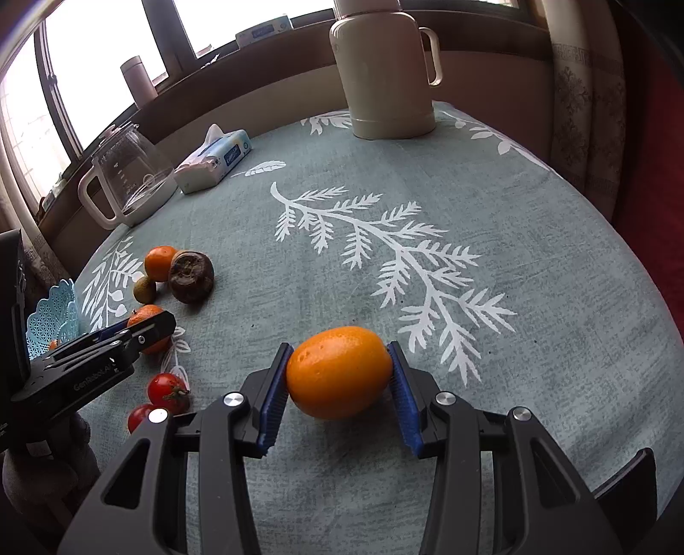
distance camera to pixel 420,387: 82 mm
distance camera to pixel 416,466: 90 mm
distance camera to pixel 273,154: 372 mm
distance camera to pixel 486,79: 465 mm
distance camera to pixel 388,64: 239 mm
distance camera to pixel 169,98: 424 mm
